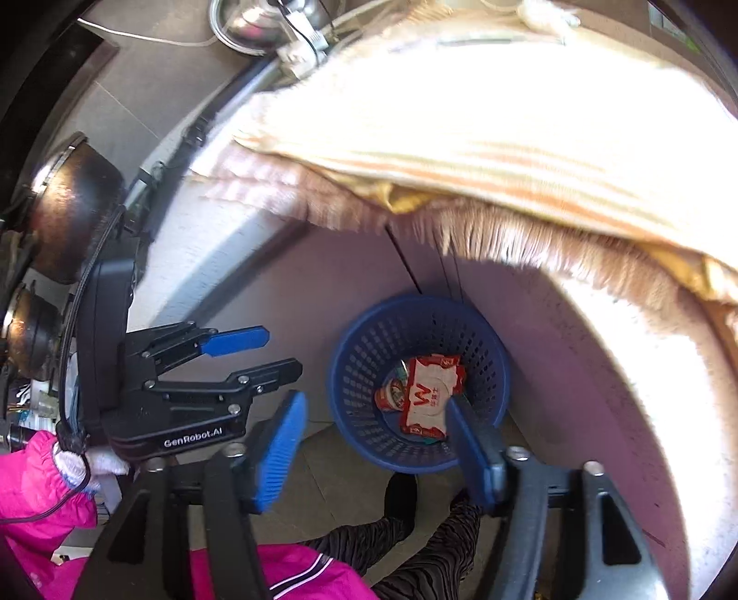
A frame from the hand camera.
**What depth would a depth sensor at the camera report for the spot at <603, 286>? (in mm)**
92 mm

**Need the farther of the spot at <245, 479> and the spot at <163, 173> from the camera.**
The spot at <163, 173>

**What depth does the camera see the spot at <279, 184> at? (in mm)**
193 mm

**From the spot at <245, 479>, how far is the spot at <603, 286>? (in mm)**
152 mm

